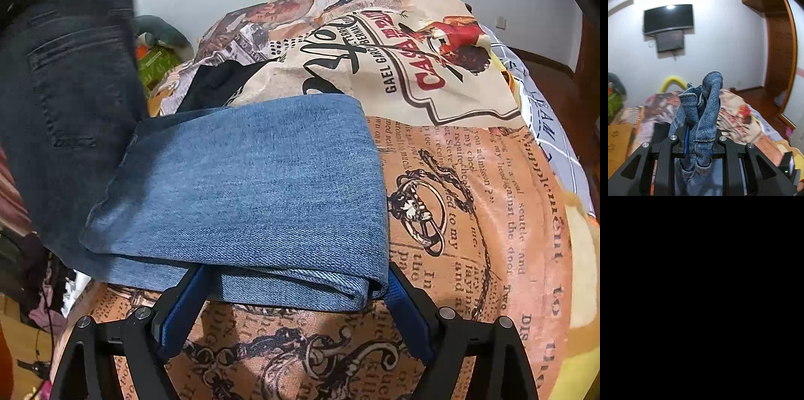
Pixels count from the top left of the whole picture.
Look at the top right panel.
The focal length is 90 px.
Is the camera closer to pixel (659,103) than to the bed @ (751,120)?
no

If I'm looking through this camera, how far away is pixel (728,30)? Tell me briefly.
About 49.9 in from the camera.

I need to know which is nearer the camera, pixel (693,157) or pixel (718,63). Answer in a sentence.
Pixel (693,157) is closer.

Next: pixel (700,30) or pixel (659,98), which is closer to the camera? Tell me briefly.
Looks like pixel (659,98).

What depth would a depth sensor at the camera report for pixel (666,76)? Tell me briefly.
51.3 in from the camera.

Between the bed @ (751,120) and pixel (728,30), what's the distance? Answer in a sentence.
My estimate is 58.9 in.

